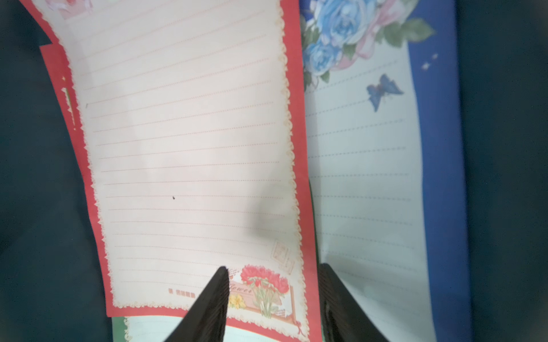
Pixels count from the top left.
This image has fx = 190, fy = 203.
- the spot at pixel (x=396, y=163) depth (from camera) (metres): 0.071
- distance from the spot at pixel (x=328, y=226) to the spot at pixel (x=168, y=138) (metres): 0.103
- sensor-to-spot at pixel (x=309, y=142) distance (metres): 0.088
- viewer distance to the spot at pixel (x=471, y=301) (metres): 0.069
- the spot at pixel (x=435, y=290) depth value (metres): 0.074
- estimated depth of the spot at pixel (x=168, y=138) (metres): 0.117
